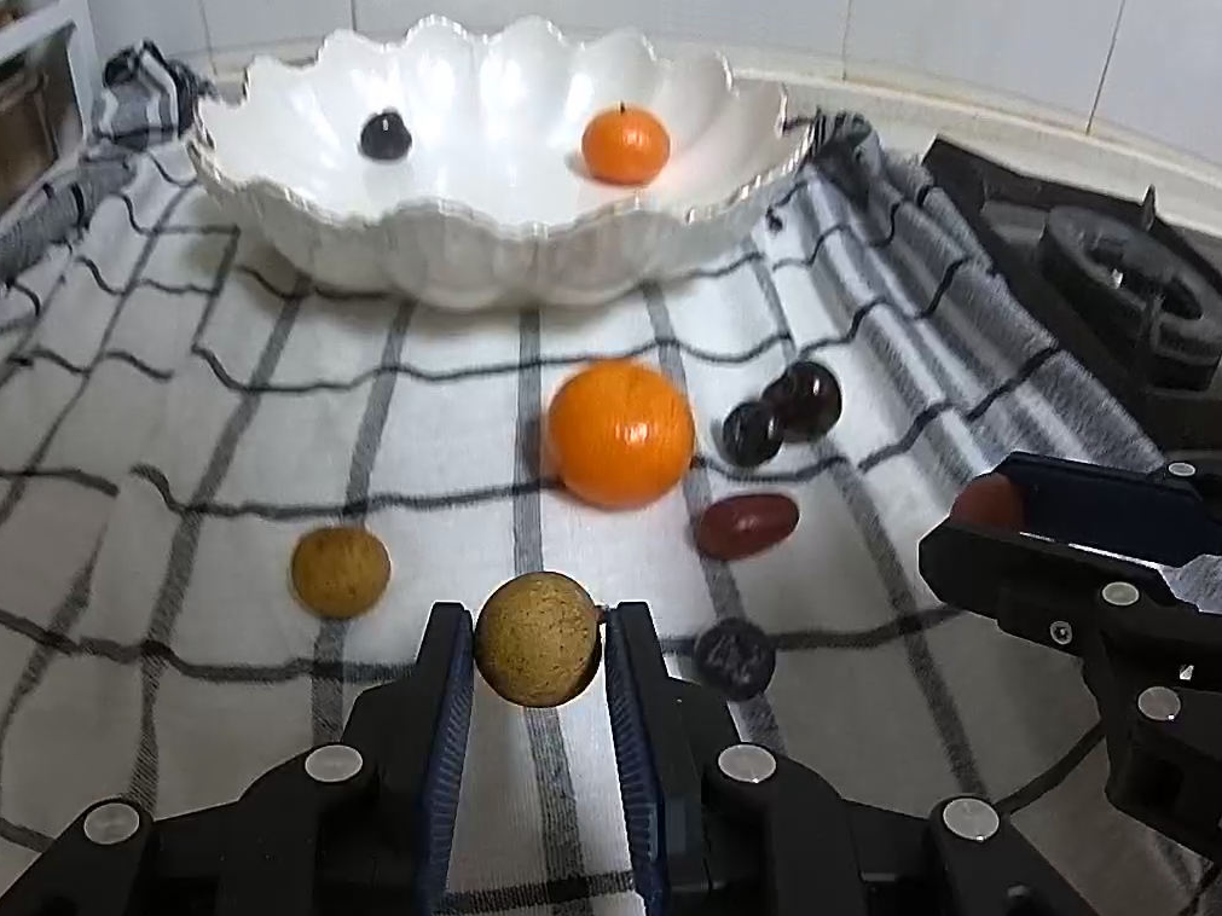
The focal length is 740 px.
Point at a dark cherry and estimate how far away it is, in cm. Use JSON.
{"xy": [382, 134], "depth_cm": 38.1}
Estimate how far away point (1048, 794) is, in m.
0.150
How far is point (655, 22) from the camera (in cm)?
43.7
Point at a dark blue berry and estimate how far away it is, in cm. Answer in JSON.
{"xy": [735, 657], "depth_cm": 17.6}
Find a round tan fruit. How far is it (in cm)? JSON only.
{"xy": [538, 637], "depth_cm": 11.2}
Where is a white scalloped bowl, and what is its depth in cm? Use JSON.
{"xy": [428, 239], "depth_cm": 22.8}
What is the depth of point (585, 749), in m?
0.169
